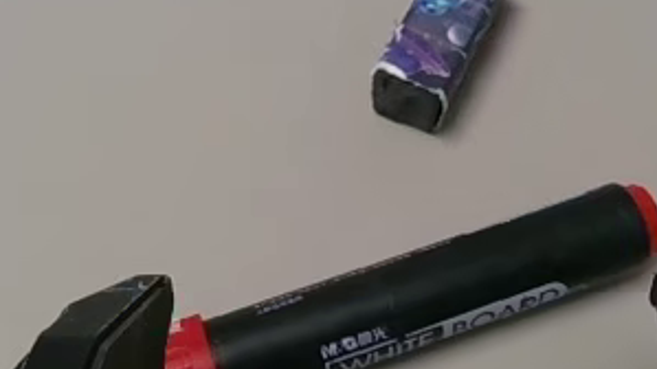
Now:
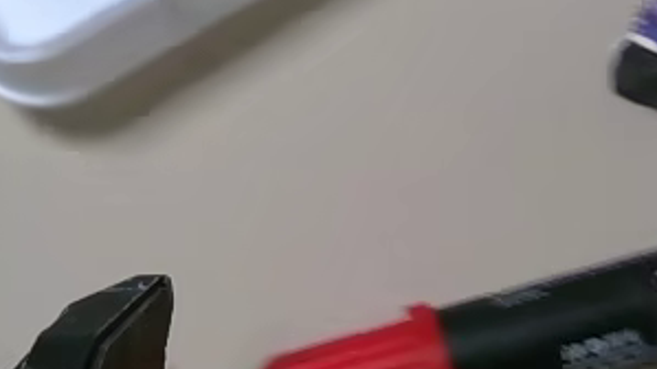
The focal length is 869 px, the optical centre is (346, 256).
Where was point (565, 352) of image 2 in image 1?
[326, 351]
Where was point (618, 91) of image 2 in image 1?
[376, 110]
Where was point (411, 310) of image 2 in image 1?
[184, 322]
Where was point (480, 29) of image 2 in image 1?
[252, 61]
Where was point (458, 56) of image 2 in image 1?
[231, 86]
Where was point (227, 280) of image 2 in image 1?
[17, 304]
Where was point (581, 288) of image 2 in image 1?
[334, 293]
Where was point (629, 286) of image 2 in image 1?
[376, 288]
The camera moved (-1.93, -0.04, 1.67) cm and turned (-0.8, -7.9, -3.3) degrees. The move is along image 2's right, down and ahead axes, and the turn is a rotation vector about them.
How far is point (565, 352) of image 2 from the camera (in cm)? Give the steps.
Same point in image 1: (326, 351)
Lens distortion: small
Corrected for the turn = (326, 351) rotated by (0.8, 7.9, 3.3) degrees = (441, 341)
Shift in x = 441 - 565 = -124 px
Pixels from centre = 441 - 346 = 95 px
Depth = (focal length * move right - pixels from centre * move ahead) / shift = (869 * (-1.93) - 95 * 1.67) / (-124) = (-1677.17 - 158.65) / (-124) = -1835.82 / (-124) = 14.8 cm
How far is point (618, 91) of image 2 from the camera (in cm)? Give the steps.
Same point in image 1: (376, 110)
Lens distortion: small
Corrected for the turn = (376, 110) rotated by (0.8, 7.9, 3.3) degrees = (506, 101)
Shift in x = 506 - 618 = -112 px
Pixels from centre = 506 - 346 = 160 px
Depth = (focal length * move right - pixels from centre * move ahead) / shift = (869 * (-1.93) - 160 * 1.67) / (-112) = (-1677.17 - 267.2) / (-112) = -1944.37 / (-112) = 17.4 cm
